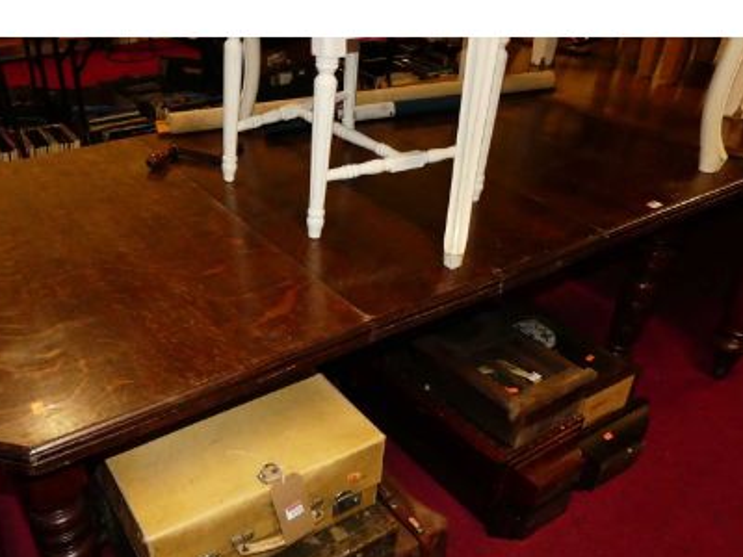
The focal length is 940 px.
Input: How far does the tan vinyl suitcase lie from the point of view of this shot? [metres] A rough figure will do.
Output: The depth at the tan vinyl suitcase is 1.6 m.
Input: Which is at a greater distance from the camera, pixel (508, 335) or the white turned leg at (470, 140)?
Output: Of pixel (508, 335) and the white turned leg at (470, 140), the more distant from the viewpoint is pixel (508, 335).
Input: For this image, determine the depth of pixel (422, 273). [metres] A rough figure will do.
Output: The distance between the lens and pixel (422, 273) is 1.7 m.
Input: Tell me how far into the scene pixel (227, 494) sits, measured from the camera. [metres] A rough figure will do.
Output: The camera sees pixel (227, 494) at a depth of 1.6 m.
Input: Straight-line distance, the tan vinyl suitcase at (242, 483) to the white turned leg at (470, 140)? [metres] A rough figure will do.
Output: The white turned leg at (470, 140) lies at a distance from the tan vinyl suitcase at (242, 483) of about 0.7 m.
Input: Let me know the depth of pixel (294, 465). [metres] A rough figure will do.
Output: Measured from the camera, pixel (294, 465) is 1.6 m away.
